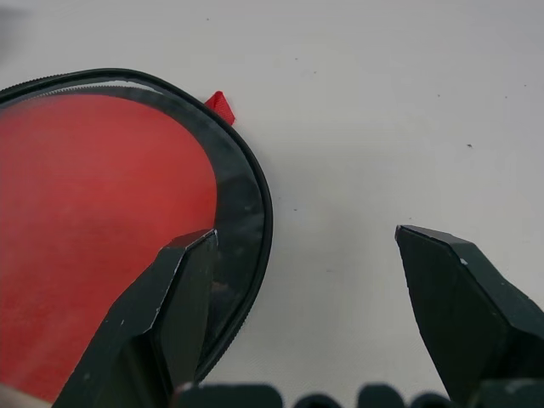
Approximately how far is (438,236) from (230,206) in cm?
10.4

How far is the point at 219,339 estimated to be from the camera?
128 mm

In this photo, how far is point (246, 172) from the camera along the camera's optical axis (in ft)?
0.584

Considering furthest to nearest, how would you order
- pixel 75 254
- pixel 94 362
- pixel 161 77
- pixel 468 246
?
pixel 161 77, pixel 75 254, pixel 468 246, pixel 94 362

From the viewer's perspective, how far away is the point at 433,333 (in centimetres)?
8.0

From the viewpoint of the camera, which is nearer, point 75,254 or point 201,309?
point 201,309

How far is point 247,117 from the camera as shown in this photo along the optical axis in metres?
0.212

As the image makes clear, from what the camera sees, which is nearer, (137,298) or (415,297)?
(137,298)

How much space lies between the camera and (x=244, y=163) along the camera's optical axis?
7.11 inches

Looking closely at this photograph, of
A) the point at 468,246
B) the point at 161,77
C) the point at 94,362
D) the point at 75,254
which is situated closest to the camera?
the point at 94,362

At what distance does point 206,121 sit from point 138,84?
5.9 centimetres

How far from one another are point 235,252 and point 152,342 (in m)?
0.095

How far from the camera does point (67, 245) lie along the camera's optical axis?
15.2cm

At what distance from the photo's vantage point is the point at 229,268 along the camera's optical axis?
0.152 m

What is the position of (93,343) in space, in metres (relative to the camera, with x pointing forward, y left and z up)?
(0.059, 0.031, -0.025)

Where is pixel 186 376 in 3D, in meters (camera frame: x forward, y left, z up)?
(0.071, 0.017, -0.037)

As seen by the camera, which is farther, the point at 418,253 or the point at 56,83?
the point at 56,83

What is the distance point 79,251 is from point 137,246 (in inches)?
1.04

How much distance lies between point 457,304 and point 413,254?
23 millimetres

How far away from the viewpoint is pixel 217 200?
16.9cm

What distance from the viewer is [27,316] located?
0.444ft

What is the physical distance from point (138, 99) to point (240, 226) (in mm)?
101

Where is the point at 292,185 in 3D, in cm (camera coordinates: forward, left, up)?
(18.9, -1.4, 1.0)
